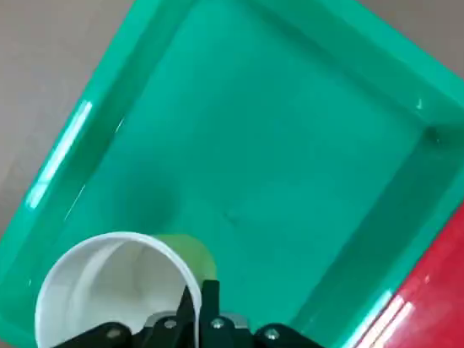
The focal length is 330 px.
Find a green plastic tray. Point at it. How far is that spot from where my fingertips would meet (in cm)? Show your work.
Where the fingertips would meet: at (204, 297), depth ~ 15.6 cm
Green plastic tray: at (262, 121), depth ~ 24.6 cm
Ahead = object depth - fingertip depth = 24.6 - 15.6 = 9.0 cm
Right of the fingertips ~ 3.9 cm
Down from the fingertips ~ -10.3 cm
Total distance = sqrt(ahead**2 + right**2 + down**2) = sqrt(9.0**2 + 3.9**2 + (-10.3)**2) = 14.2 cm
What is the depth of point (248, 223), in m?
0.257
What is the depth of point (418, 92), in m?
0.225
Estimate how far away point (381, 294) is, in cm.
23.2
